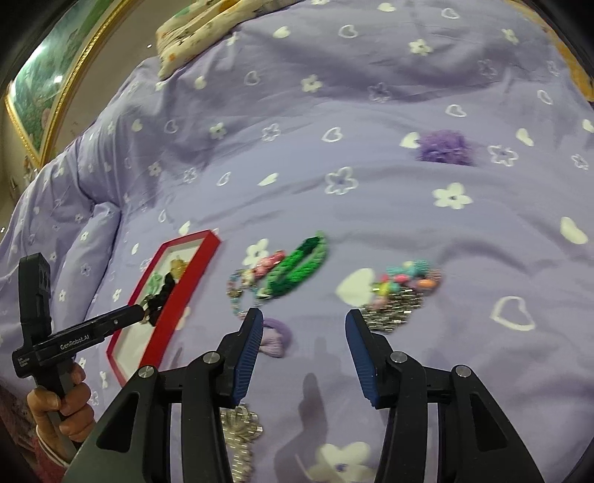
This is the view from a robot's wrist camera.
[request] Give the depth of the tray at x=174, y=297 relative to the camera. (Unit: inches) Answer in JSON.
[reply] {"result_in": 11.1}
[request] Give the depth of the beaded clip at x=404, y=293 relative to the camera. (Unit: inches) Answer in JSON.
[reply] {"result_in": 6.7}
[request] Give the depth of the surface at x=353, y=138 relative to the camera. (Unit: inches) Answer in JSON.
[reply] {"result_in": 13.6}
